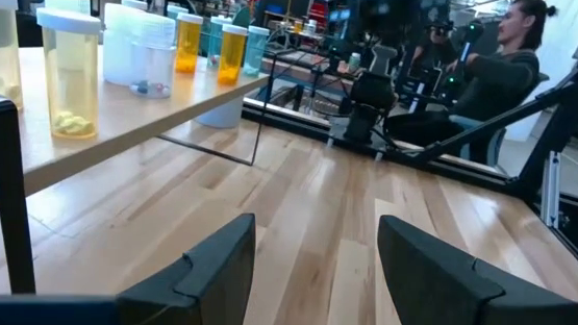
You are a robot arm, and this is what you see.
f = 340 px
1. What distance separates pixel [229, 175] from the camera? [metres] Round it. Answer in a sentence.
The estimated depth of pixel [229, 175] from the camera is 0.50 metres.
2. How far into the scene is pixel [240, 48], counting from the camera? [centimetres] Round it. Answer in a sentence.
Pixel [240, 48] has a depth from the camera of 38 centimetres.
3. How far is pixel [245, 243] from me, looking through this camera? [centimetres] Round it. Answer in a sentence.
From where the picture was taken, pixel [245, 243] is about 9 centimetres away.
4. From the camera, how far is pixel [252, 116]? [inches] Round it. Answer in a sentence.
The z-distance from the camera to pixel [252, 116] is 30 inches.
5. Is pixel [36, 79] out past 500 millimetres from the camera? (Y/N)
N
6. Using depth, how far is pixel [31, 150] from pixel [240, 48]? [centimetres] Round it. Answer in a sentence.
The distance of pixel [31, 150] from pixel [240, 48] is about 26 centimetres.
